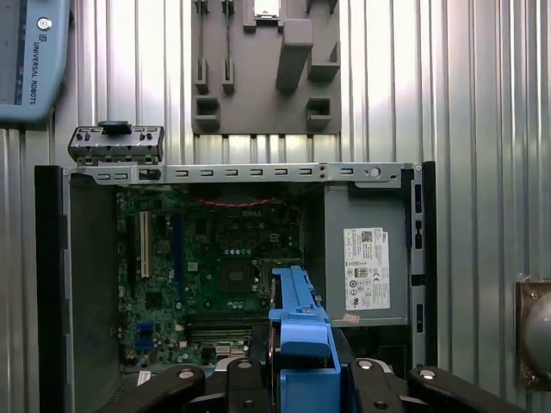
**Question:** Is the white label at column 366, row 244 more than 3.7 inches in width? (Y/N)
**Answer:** N

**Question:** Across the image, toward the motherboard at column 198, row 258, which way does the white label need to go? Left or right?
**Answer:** left

